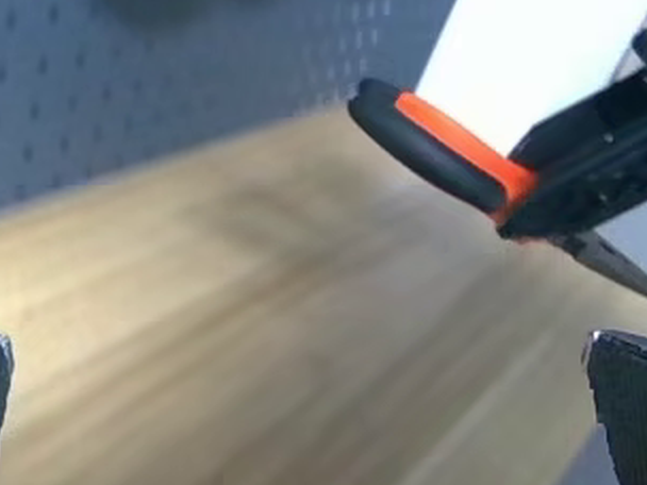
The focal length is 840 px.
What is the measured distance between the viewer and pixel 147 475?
1.071 feet

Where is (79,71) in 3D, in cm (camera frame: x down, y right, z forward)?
(-9.1, -13.0, 44.2)

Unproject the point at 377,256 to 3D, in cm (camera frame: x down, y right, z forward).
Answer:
(0.9, 3.1, 52.0)

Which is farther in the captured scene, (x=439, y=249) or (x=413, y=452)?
(x=439, y=249)

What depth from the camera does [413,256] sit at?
0.537m

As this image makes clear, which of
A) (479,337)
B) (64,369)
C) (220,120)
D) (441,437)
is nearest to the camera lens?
(64,369)

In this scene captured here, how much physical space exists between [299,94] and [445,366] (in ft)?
0.884

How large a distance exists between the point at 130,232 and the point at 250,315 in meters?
0.078

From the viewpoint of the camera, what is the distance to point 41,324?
366mm

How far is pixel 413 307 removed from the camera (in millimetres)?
492

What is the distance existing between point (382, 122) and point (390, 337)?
0.168 m

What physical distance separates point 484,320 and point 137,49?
0.835 ft

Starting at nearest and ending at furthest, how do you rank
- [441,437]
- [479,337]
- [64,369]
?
[64,369] < [441,437] < [479,337]

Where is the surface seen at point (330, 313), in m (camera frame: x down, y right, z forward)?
(0.039, 0.003, 0.457)

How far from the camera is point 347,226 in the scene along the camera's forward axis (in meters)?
0.532

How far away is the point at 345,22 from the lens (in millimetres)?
633

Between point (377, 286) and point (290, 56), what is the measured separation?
0.655ft

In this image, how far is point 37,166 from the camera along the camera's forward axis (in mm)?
456

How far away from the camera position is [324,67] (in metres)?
0.646

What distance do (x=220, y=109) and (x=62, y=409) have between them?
29.3 cm

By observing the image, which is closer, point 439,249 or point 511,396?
point 511,396

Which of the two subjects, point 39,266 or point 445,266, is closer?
point 39,266

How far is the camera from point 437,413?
1.388ft
